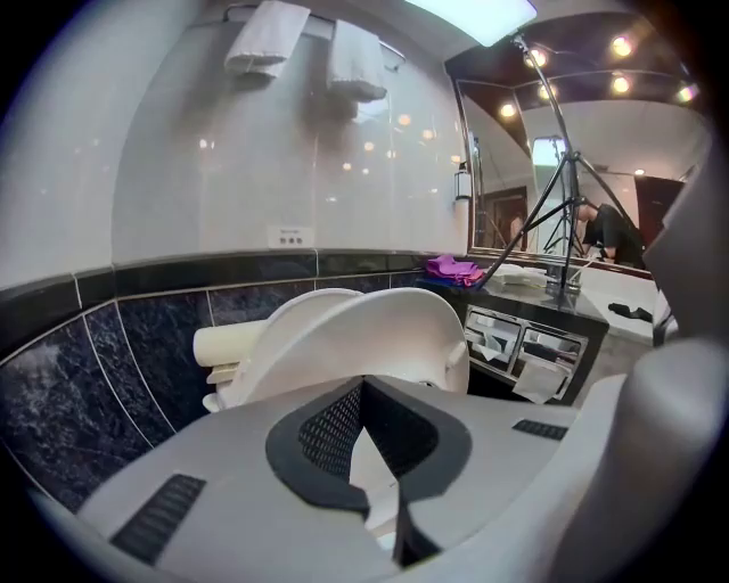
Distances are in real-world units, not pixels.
### How far is pixel column 407, row 156 to pixel column 402, row 199?
154 millimeters

### Give the depth of pixel column 407, row 156 relative to the camera.
459 millimeters

### Let me check the distance from pixel column 260, row 231 to pixel column 450, row 399.
387 millimeters

### At what distance from the camera does pixel column 260, row 231 appear?
313 millimeters

### From this vantage point, how far off is pixel column 501, row 355?
352 millimeters

